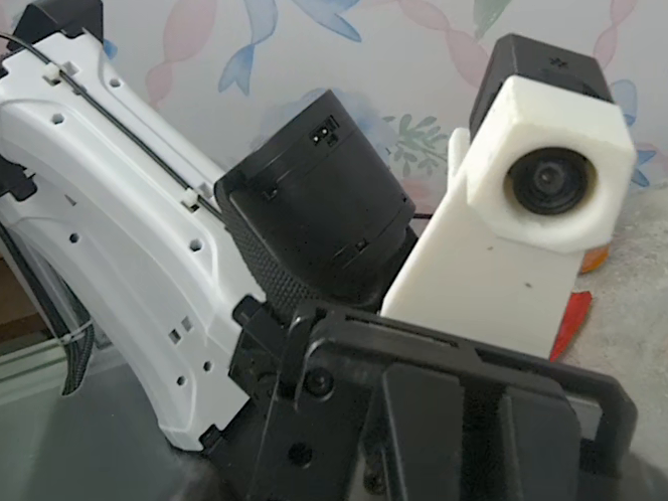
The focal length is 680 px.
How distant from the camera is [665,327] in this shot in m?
0.598

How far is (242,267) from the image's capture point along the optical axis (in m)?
0.328

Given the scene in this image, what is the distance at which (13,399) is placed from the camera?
853 mm

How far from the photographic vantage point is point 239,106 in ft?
2.349

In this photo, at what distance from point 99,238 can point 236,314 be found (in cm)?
10.8

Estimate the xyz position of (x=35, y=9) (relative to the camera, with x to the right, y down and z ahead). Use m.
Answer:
(-0.157, -0.123, 0.367)

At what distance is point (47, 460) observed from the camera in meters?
0.762

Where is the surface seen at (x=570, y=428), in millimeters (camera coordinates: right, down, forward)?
(59, 40, 170)

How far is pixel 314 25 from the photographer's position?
2.190 ft

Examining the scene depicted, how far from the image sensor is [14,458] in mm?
779

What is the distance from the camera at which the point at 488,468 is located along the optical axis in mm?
164

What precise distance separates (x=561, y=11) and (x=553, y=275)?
57.8 centimetres

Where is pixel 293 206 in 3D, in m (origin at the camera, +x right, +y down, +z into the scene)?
(-0.014, -0.017, 0.253)

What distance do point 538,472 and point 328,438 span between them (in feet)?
0.187

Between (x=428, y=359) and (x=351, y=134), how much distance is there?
0.363 ft

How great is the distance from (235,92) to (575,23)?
0.371 metres

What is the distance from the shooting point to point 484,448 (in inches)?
6.68
